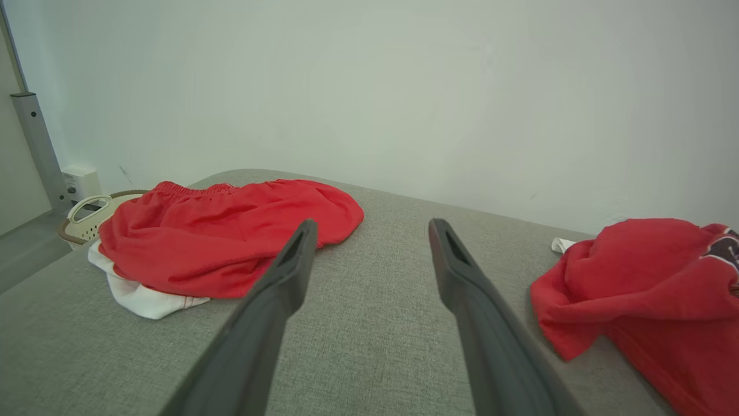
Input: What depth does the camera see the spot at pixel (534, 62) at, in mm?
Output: approximately 489 mm
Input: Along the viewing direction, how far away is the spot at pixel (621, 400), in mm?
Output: approximately 192 mm
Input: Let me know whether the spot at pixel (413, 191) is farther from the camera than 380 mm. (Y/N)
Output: Y
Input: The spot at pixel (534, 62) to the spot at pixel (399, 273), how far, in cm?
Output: approximately 48.8 cm
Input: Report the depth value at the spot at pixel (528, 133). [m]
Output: approximately 0.541 m
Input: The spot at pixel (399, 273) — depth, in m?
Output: approximately 0.273 m
